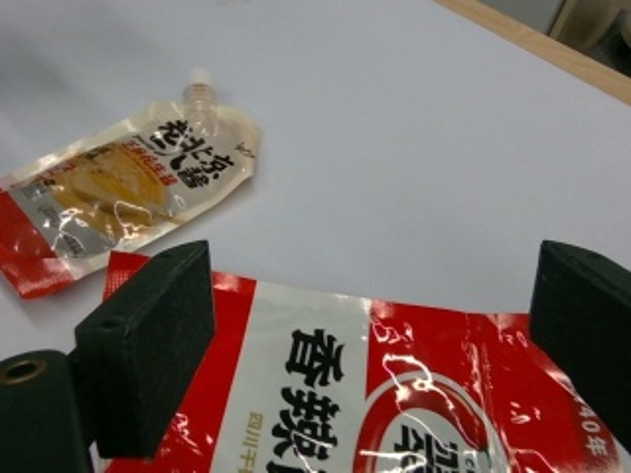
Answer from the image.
Taking depth into account, the point at x=523, y=32 and the point at x=377, y=353 are 0.409 metres apart.
The segment joining the point at x=115, y=79 and the point at x=282, y=318 has a length of 0.231 metres.
The 3D distance between the point at x=125, y=40 and the point at x=111, y=190 comes to 0.184 metres.
Between the point at x=523, y=32 and the point at x=282, y=318, the greater distance from the camera belongs to the point at x=523, y=32.
The point at x=115, y=79 is at a depth of 0.315 metres.
Comparing how far the point at x=377, y=353 and the point at x=503, y=180 are from the camera, the farther is the point at x=503, y=180.
Looking at the point at x=111, y=190 and the point at x=125, y=40, the one further back is the point at x=125, y=40.
